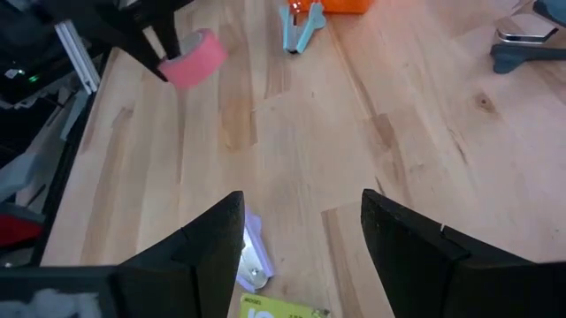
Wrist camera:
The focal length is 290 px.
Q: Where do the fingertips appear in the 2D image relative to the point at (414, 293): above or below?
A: above
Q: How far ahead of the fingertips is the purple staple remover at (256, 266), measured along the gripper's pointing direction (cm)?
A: 6.0
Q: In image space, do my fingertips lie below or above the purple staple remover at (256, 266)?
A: above
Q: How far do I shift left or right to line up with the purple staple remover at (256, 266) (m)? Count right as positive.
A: -0.027
